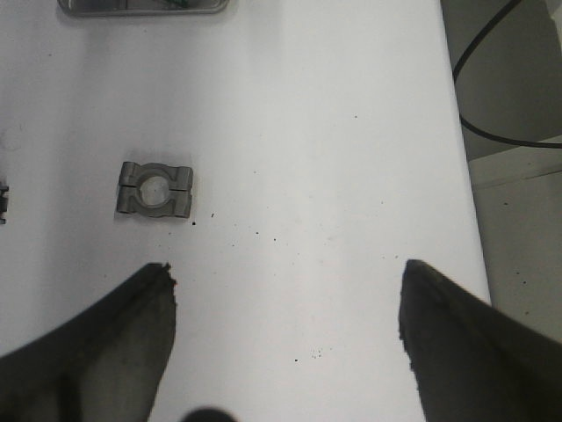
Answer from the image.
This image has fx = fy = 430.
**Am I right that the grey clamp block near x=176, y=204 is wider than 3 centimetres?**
Yes

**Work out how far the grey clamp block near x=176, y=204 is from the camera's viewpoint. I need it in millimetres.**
314

